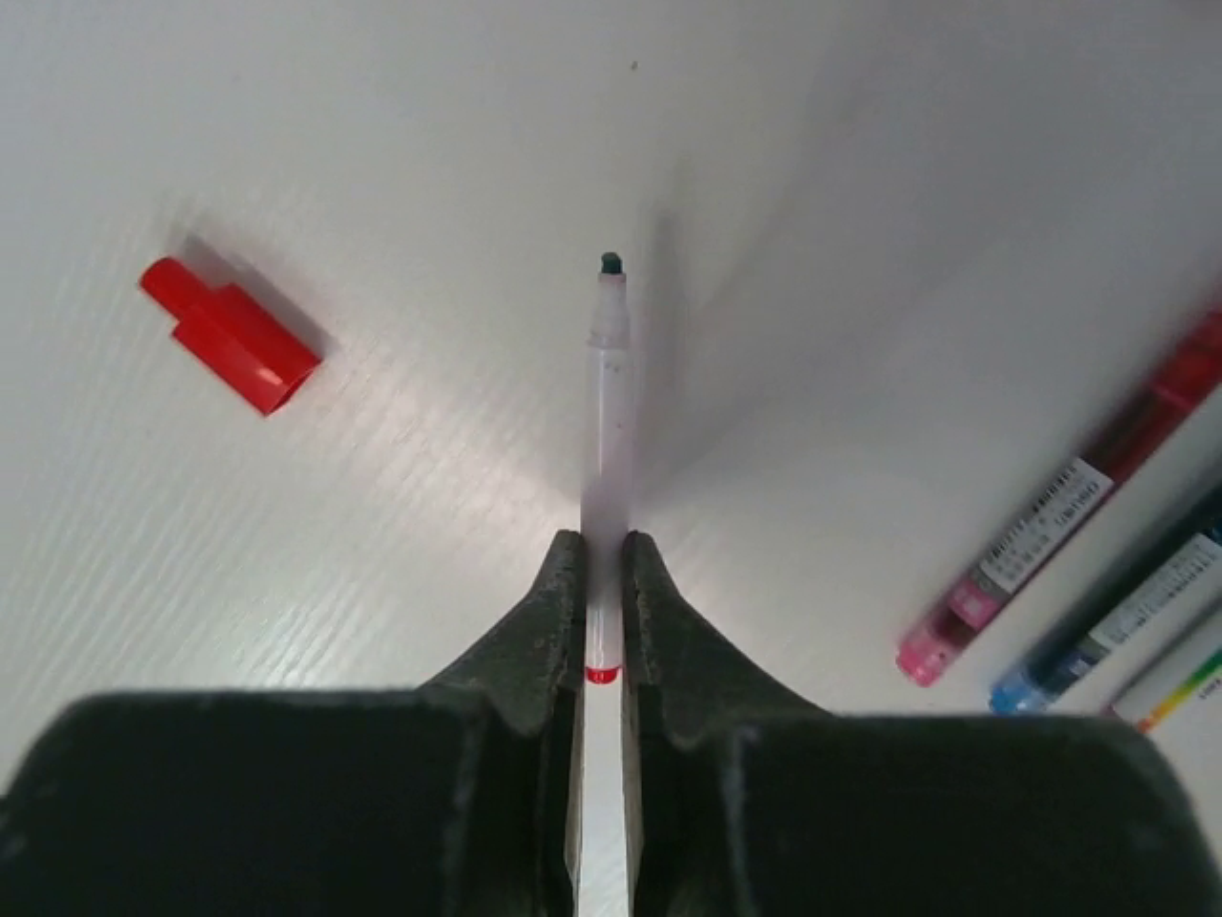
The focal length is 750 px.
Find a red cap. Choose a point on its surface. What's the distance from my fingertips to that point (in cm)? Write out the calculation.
Where the fingertips would meet: at (607, 543), depth ≈ 14.9 cm
Red cap: at (231, 335), depth ≈ 14.3 cm
Forward = object depth − fingertip depth = 14.3 − 14.9 = -0.6 cm
Right of the fingertips ≈ -7.2 cm
Down from the fingertips ≈ -4.1 cm
Total distance = √(forward² + right² + down²) = √((-0.6)² + (-7.2)² + (-4.1)²) = 8.3 cm
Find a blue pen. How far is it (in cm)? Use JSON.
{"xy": [1146, 595], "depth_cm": 15.3}
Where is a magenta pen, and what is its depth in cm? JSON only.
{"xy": [1070, 501], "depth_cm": 14.7}
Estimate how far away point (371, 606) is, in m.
0.175
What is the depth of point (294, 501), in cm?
16.6
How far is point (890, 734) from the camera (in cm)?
3.3
